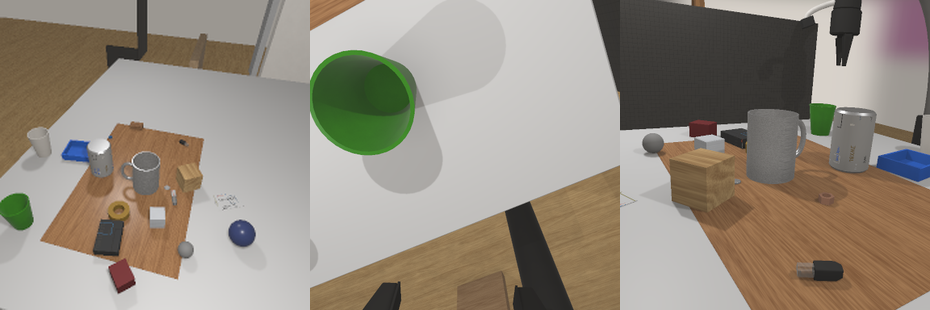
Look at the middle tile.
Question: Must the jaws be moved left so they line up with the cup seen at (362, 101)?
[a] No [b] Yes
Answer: [b] Yes

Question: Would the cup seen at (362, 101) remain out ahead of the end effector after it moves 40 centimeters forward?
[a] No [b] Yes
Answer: [a] No

